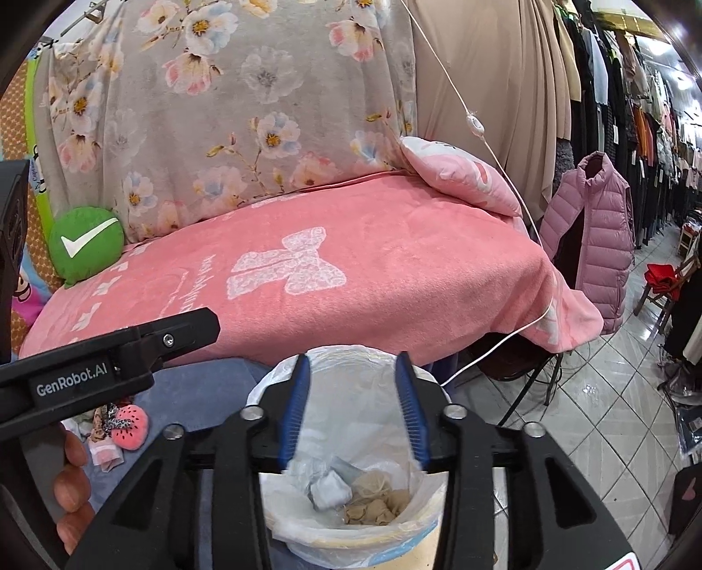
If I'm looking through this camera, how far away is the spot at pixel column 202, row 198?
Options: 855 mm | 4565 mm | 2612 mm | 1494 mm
855 mm

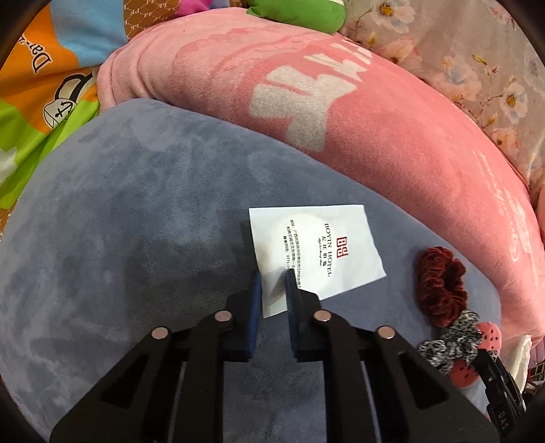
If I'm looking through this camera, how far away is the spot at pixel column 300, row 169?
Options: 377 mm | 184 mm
184 mm

